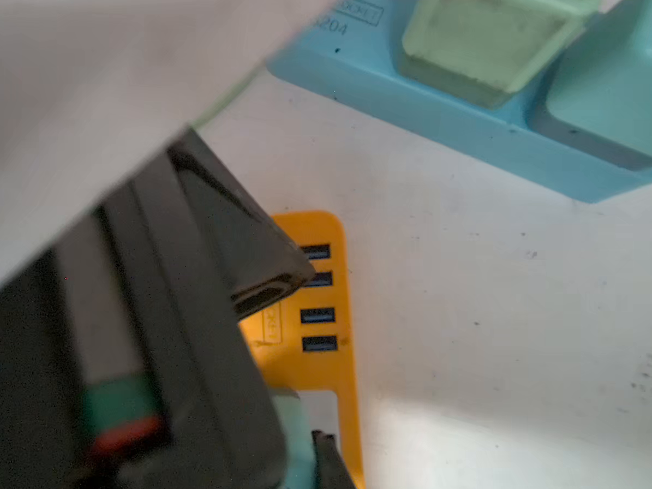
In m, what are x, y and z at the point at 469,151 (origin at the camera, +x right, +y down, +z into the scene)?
(0.059, -0.037, 0.170)

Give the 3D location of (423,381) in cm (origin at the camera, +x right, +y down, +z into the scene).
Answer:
(3.9, 5.4, 16.4)

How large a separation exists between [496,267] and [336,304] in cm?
7.6

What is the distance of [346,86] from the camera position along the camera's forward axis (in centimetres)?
16.0

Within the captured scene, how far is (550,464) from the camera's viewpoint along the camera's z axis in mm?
163

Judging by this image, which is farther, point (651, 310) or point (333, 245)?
point (651, 310)

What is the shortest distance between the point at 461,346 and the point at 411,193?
0.211ft

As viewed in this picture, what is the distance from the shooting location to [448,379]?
0.165 meters

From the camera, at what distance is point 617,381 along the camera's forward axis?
0.168 m

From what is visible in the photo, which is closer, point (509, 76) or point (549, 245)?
point (509, 76)

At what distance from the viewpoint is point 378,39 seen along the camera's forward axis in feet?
0.478

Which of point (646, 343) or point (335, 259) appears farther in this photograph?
point (646, 343)

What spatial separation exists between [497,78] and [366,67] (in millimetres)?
44

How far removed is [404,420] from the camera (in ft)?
0.532

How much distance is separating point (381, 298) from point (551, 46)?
9.7 centimetres

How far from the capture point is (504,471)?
16.2 cm

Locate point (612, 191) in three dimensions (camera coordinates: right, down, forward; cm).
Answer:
(10.5, -1.8, 15.9)

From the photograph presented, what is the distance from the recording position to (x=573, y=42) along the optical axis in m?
0.125

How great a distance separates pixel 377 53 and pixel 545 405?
146mm

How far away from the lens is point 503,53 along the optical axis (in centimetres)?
11.7

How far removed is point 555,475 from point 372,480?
2.80 inches
